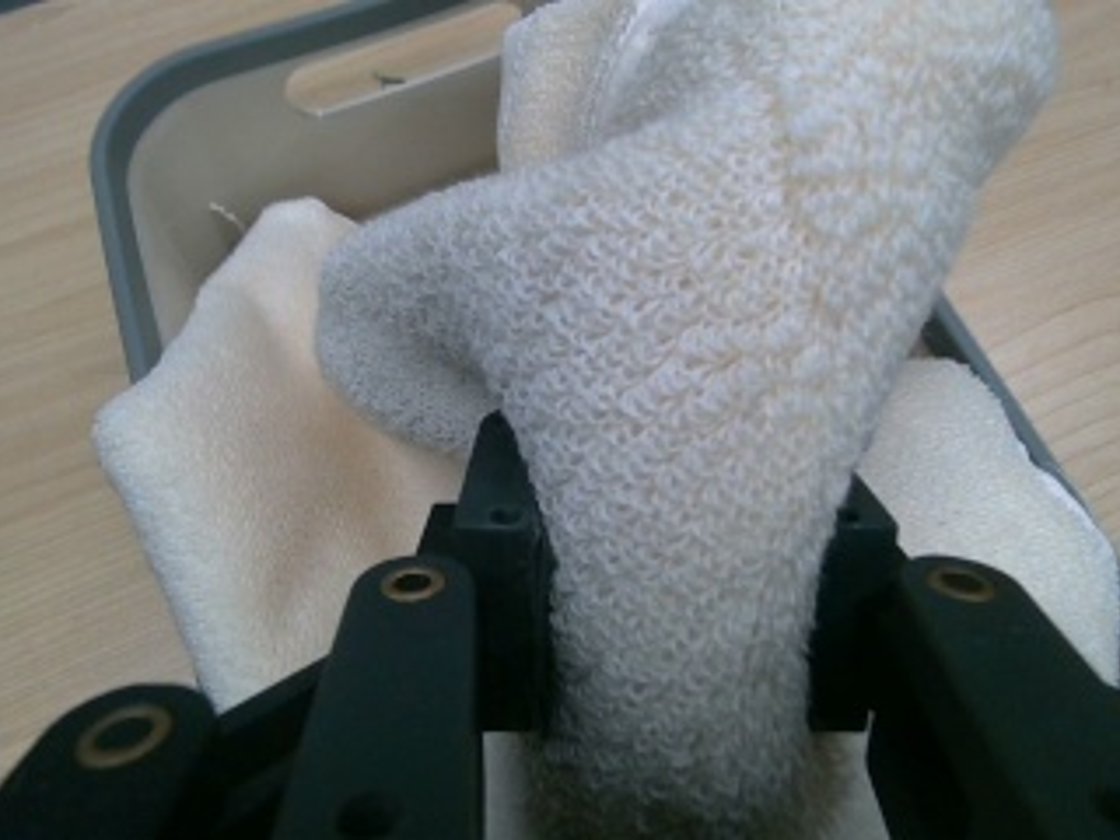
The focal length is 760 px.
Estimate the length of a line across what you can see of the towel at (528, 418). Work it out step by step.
Actual size ≈ 17.9 cm
Endpoints: (99, 418), (1002, 418)
Apparent size = 1002 - 99 = 903 px
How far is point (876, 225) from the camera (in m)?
0.078
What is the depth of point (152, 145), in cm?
23.4
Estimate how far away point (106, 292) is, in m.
0.306
